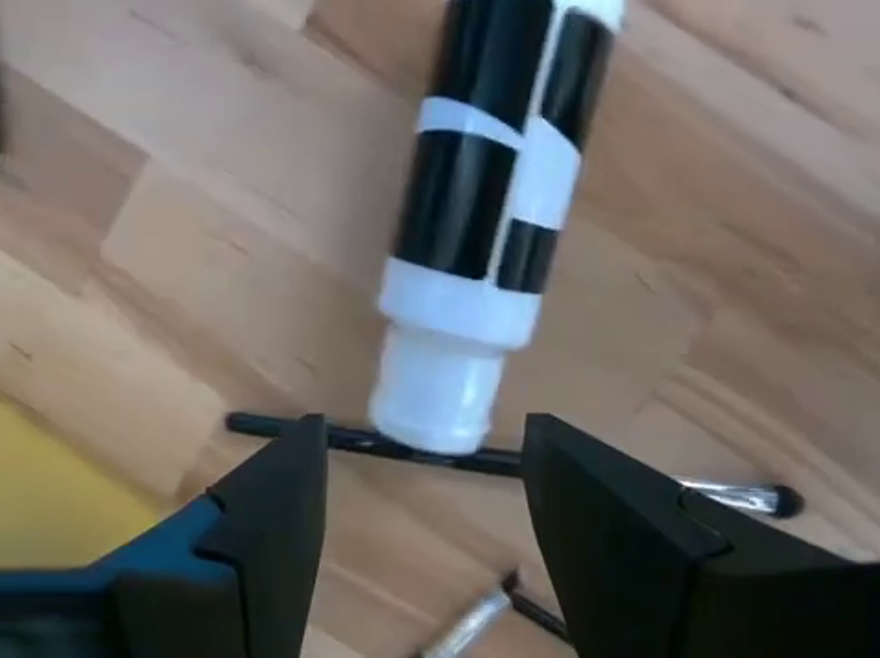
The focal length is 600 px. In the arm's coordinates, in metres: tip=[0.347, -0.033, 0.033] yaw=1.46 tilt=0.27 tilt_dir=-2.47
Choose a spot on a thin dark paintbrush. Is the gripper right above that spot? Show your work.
Thin dark paintbrush: at (353, 441)
Spot straight below the gripper: (442, 409)
Offset right in the image ≈ -0.025 m
Offset up in the image ≈ -0.018 m
Image right, in the arm's axes = (cos(yaw), sin(yaw)) = (cos(1.46), sin(1.46)) = (0.111, 0.994)
Image up, in the arm's axes = (-sin(yaw), cos(yaw)) = (-0.994, 0.111)
Move = offset right * image right + offset up * image up = -0.025 * (0.111, 0.994) + (-0.018) * (-0.994, 0.111) = (0.015, -0.027) m
Goal = tip + move = (0.347, -0.033) + (0.015, -0.027) = (0.362, -0.060) m
Distance to move = sqrt(0.015^2 + (-0.027)^2) = 0.031 m
Lined up (within 0.02 m)? 0.031 >= 0.02, so no
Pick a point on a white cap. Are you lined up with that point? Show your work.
White cap: at (438, 384)
Spot straight below the gripper: (442, 409)
Offset right in the image ≈ -0.002 m
Offset up in the image ≈ 0.006 m
Image right, in the arm's axes = (cos(yaw), sin(yaw)) = (cos(1.46), sin(1.46)) = (0.111, 0.994)
Image up, in the arm's axes = (-sin(yaw), cos(yaw)) = (-0.994, 0.111)
Move = offset right * image right + offset up * image up = -0.002 * (0.111, 0.994) + 0.006 * (-0.994, 0.111) = (-0.006, -0.001) m
Goal = tip + move = (0.347, -0.033) + (-0.006, -0.001) = (0.341, -0.034) m
Distance to move = sqrt((-0.006)^2 + (-0.001)^2) = 0.006 m
Lined up (within 0.02 m)? 0.006 < 0.02, so yes
